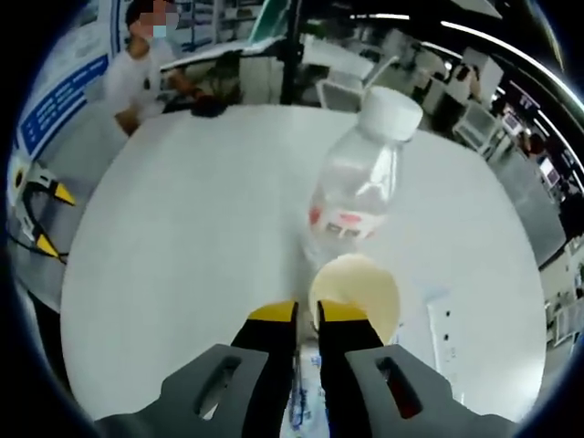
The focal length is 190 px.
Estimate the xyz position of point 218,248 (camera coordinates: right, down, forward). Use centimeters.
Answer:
(-9.6, 4.1, 20.3)

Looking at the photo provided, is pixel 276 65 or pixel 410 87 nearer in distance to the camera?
pixel 276 65

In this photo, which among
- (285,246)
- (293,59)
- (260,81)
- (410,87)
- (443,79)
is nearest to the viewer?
(285,246)

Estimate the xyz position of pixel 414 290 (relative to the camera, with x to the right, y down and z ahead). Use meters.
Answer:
(0.139, 0.097, 0.198)

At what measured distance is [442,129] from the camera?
7.467 feet

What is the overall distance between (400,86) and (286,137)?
414.0 centimetres

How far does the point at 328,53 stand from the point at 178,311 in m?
2.086

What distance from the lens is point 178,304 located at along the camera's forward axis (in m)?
0.158

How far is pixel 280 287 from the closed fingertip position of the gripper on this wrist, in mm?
73

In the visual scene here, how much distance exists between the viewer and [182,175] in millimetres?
258

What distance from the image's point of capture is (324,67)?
137.1 cm

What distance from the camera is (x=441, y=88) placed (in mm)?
2139

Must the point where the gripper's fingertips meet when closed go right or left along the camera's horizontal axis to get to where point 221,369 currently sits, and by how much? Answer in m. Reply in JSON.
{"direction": "left", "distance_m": 0.040}

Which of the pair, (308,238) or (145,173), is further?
(145,173)

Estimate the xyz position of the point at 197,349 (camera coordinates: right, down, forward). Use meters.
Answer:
(-0.105, 0.137, 0.134)

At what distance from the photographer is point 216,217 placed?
0.225 m

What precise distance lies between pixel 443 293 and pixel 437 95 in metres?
3.690

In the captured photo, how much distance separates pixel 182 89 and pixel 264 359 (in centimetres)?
116.5

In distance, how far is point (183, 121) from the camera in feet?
1.145

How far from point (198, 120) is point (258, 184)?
255 mm

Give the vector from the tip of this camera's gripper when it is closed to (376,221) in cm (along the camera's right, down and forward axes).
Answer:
(3.8, -5.0, -0.3)

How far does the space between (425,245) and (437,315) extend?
0.105 m

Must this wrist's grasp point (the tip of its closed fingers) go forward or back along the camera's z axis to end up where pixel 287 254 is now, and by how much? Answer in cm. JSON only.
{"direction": "forward", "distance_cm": 8.3}

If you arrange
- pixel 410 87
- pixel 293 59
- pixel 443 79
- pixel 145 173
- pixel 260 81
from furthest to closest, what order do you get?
pixel 410 87 → pixel 443 79 → pixel 260 81 → pixel 293 59 → pixel 145 173

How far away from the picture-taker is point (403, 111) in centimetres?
7.1

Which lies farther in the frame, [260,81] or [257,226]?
[260,81]

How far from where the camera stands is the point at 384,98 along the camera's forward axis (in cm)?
7.3
